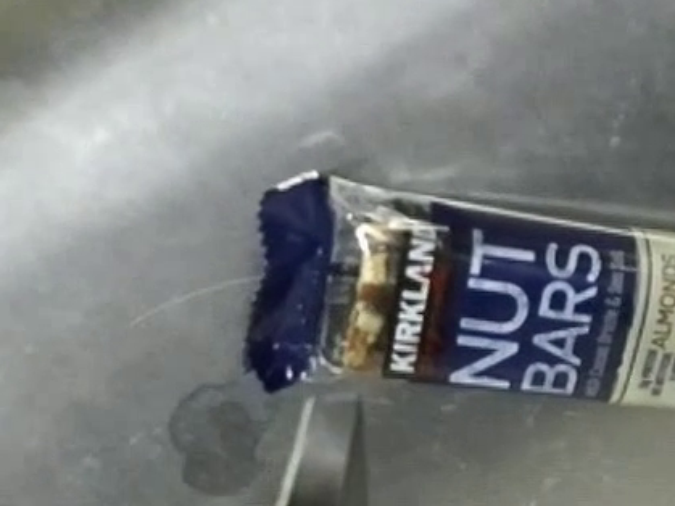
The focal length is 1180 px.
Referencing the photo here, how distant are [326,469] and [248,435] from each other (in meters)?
0.110

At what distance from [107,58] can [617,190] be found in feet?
0.331

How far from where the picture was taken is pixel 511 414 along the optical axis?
24.4 cm

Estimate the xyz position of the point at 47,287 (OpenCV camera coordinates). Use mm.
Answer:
(-56, 7, 237)

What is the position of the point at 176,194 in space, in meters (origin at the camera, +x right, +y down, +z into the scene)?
(-0.031, -0.011, 0.232)

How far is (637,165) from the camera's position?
229mm

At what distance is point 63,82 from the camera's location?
22.7 cm

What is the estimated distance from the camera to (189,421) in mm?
245

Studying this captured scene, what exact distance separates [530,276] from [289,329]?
0.047 metres

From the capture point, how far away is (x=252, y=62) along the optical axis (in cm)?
22.6

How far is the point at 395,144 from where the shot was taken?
22.9 cm

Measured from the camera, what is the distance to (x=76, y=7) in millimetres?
224

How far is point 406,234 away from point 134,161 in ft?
0.180

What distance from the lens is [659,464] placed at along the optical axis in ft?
0.809

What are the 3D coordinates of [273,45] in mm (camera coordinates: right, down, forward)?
(-12, -39, 225)

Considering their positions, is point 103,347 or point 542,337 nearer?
point 542,337

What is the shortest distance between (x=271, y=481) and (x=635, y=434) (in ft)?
0.256

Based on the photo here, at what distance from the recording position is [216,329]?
0.787 feet
